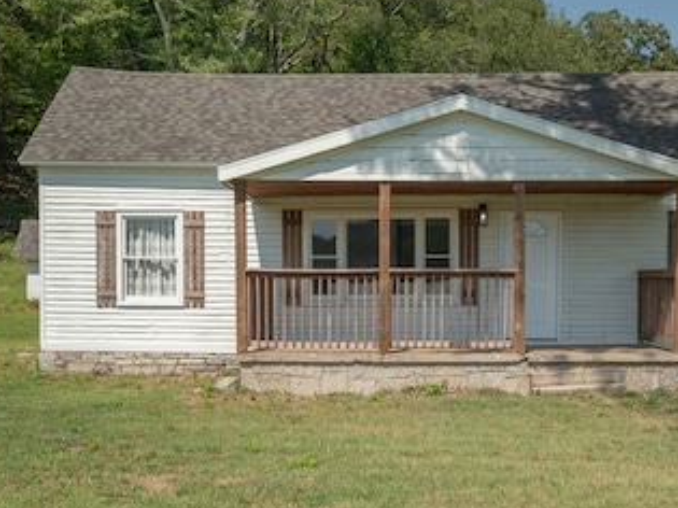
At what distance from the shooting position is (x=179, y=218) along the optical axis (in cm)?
1588

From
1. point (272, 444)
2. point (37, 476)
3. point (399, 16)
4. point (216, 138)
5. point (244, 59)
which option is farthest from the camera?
point (399, 16)

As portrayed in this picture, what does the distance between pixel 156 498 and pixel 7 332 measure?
15.3m

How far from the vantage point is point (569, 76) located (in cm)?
1852

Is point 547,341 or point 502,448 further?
point 547,341

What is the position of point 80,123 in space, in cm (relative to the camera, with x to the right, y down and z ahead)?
(-401, -201, 1676)

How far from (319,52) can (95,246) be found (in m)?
22.3

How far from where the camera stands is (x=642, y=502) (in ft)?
23.1

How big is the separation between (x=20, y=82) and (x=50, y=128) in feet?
70.3

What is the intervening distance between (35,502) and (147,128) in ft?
33.7

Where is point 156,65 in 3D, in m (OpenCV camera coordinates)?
(-5.30, -5.47, 31.34)

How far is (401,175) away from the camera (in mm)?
13479

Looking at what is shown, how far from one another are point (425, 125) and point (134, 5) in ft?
63.3

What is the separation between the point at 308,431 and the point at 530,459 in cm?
255

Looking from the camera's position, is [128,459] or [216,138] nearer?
[128,459]

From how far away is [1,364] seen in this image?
15959 mm

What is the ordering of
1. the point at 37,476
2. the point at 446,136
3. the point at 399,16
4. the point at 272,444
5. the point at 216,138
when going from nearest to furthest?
the point at 37,476, the point at 272,444, the point at 446,136, the point at 216,138, the point at 399,16

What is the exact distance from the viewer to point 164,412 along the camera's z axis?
11.9 m

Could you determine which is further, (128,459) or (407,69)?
(407,69)

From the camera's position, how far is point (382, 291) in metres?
13.7

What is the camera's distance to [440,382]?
1356 cm

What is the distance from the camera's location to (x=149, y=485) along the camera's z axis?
7806 mm

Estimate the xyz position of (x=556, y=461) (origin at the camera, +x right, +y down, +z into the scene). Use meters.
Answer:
(1.85, 1.77, 8.65)
